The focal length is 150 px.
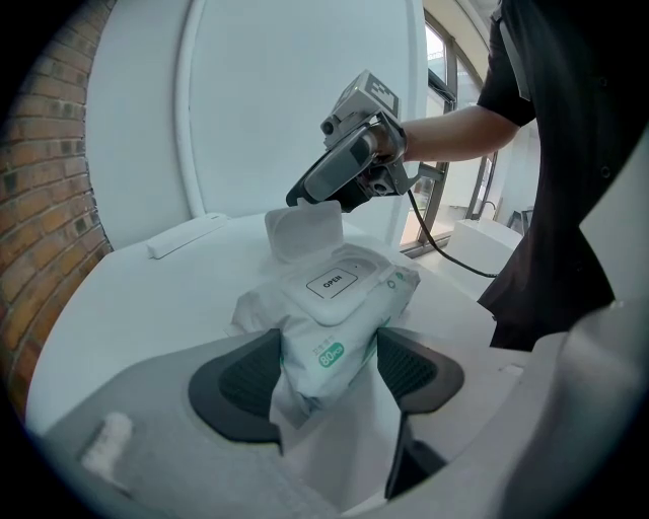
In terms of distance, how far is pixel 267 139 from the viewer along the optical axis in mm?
392

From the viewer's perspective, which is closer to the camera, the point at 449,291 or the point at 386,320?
the point at 386,320

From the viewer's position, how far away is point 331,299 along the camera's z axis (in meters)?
0.09

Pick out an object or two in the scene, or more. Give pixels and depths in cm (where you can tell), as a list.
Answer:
- lid [302,232]
- white table [153,303]
- wet wipes pack [341,334]: 7.8 cm

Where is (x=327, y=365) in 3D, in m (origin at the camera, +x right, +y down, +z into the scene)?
(0.000, 0.056, 0.067)

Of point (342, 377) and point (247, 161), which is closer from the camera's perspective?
point (342, 377)

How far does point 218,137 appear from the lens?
0.33 metres

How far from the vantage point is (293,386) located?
2.42 inches

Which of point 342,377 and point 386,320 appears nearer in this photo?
point 342,377

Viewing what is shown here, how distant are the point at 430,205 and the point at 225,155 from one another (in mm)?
1930

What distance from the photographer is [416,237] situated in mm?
1955

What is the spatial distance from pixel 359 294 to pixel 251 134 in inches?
20.87

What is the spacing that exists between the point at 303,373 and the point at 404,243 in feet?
6.91

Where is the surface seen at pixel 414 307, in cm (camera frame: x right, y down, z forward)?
(11.8, 7.3, 18.4)

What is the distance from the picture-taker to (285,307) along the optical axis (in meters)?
0.09

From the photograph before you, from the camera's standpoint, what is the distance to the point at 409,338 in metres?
0.07

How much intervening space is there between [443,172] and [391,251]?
1595mm

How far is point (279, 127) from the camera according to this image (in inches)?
15.22
